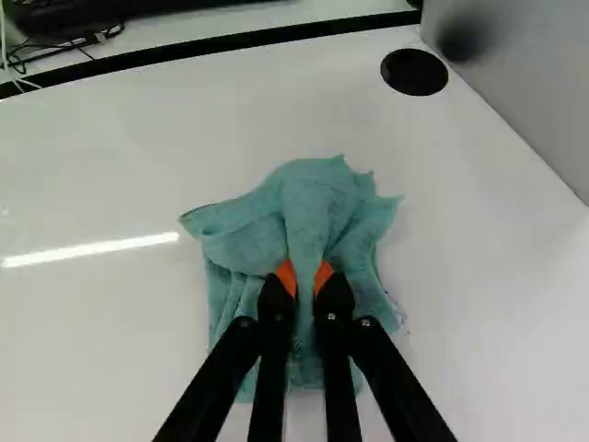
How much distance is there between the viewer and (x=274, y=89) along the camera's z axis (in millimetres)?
283

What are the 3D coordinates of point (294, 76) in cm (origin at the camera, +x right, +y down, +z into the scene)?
(-1.1, -20.2, 29.0)

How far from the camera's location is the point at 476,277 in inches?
7.94

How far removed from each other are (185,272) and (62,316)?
11.6cm

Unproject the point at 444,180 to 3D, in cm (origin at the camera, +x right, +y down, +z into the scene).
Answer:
(15.4, -5.3, 23.7)

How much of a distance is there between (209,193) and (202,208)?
5.4 centimetres

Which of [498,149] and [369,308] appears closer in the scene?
[369,308]

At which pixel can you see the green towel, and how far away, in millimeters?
(322, 203), 158 millimeters

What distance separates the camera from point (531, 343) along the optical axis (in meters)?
0.181

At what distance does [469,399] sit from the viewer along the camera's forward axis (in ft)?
0.552

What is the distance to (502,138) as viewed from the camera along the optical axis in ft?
0.836

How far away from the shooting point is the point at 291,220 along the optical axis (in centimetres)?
15.1

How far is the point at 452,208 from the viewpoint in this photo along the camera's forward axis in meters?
0.226

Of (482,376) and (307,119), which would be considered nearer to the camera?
(482,376)

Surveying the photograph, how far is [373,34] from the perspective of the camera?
0.317 metres

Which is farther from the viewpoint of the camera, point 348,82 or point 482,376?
point 348,82

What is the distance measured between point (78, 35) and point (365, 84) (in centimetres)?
42.5

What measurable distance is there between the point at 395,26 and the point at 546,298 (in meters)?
0.407
